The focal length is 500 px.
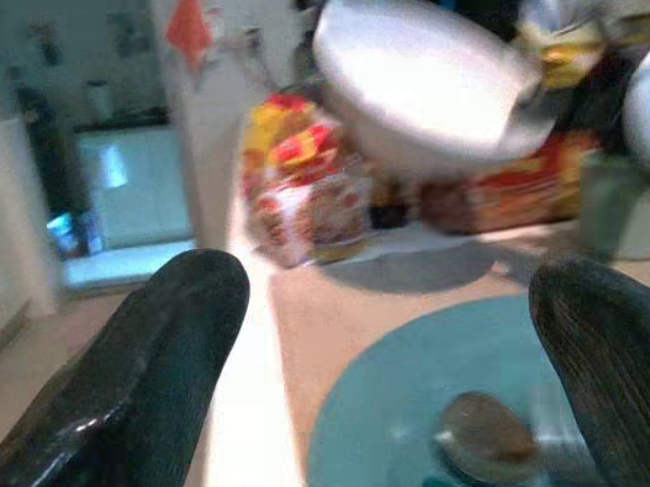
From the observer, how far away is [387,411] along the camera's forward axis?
0.742 ft

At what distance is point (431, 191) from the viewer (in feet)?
1.627

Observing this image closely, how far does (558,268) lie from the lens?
0.300ft

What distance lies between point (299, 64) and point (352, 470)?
0.473 meters

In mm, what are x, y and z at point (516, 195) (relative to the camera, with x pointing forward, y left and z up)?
(474, -183, 46)

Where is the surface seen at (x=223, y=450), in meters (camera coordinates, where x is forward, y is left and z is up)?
(0.245, 0.048, -0.099)

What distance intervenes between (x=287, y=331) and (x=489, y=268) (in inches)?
6.97

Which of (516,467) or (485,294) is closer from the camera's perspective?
(516,467)

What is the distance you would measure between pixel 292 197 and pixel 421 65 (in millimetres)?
154

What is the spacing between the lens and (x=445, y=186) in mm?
486

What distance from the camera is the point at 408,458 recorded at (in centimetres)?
20.7

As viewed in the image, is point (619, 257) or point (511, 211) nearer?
point (619, 257)

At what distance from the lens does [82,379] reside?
0.205 ft

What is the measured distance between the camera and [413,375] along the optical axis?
251 millimetres

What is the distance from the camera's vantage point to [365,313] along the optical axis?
356mm

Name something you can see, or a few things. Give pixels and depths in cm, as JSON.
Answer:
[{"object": "green cup", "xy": [628, 196], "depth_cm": 37.5}]

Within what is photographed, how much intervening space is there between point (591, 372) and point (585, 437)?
1.1 centimetres

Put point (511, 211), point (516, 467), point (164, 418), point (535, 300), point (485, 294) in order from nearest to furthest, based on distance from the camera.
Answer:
point (164, 418), point (535, 300), point (516, 467), point (485, 294), point (511, 211)
